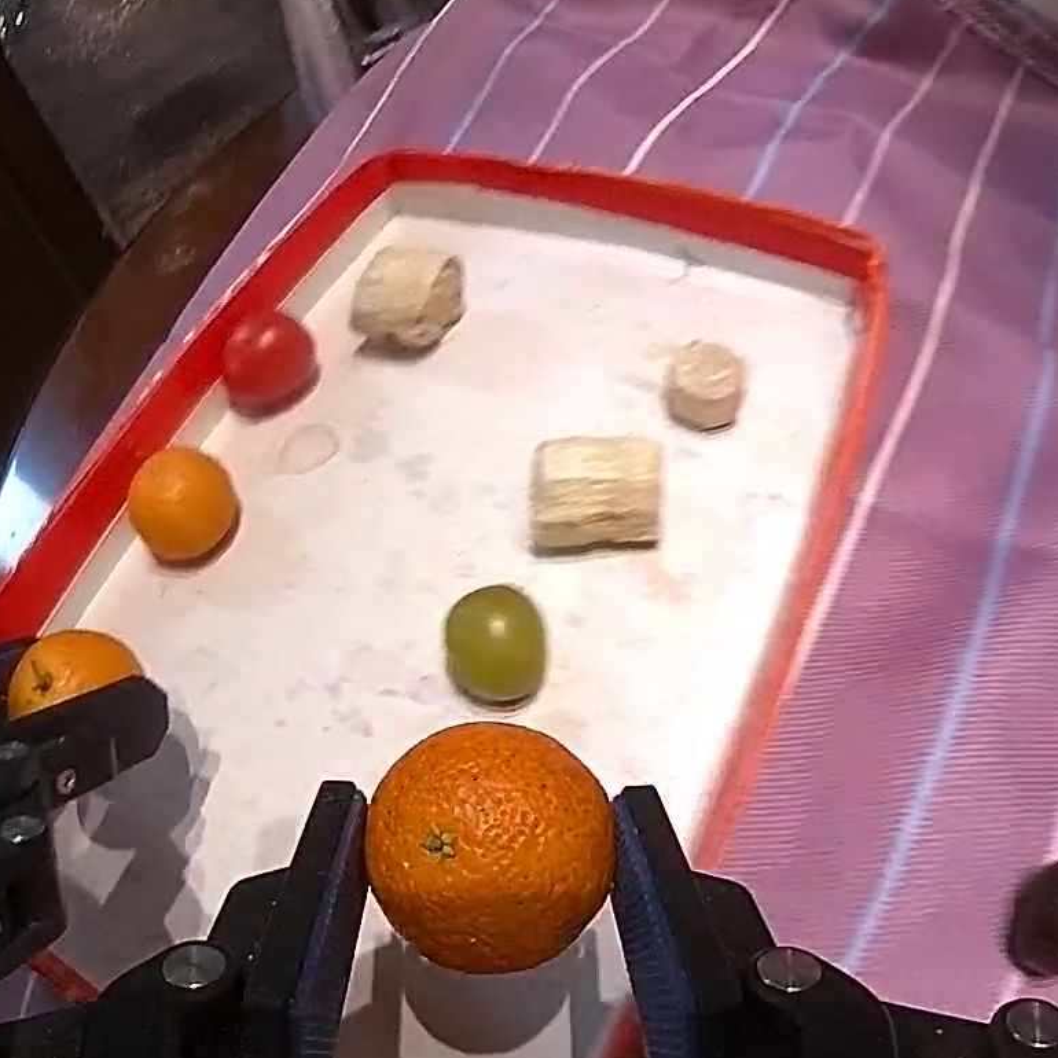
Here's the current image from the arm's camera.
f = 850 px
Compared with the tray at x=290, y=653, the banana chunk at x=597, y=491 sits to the right in the photo.
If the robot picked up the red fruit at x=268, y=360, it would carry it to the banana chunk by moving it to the right in the frame.
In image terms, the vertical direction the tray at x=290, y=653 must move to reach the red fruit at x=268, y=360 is up.
